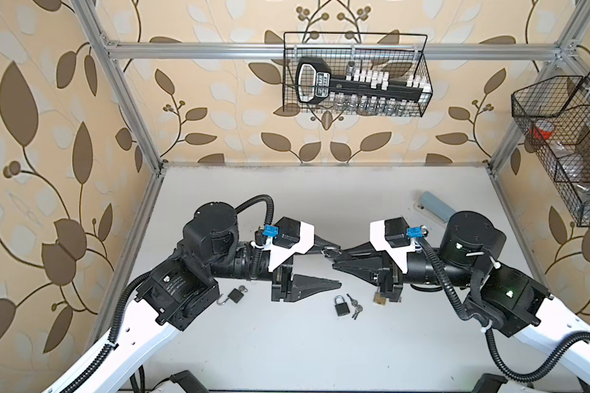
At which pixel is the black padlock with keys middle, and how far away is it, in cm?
(342, 309), 89.8 cm
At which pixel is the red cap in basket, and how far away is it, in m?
(543, 129), 0.896 m
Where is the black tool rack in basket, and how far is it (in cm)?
(315, 84), 86.4 cm
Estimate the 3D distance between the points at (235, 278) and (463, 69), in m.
0.863
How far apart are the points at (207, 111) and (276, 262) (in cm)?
74.7
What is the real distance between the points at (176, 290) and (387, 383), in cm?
58.6
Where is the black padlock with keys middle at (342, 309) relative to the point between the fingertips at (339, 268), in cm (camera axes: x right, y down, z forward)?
4.2, 17.1, 35.7
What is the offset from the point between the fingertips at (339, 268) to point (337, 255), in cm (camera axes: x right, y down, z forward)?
-0.4, -2.2, -0.8
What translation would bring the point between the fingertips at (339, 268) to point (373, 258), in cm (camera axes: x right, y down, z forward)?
4.8, -1.9, -2.0
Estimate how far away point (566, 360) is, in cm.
44.6
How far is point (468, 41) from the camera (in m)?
0.927
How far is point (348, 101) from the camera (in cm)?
89.7
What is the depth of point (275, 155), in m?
1.236
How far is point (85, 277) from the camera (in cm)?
88.8
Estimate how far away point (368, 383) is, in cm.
79.7
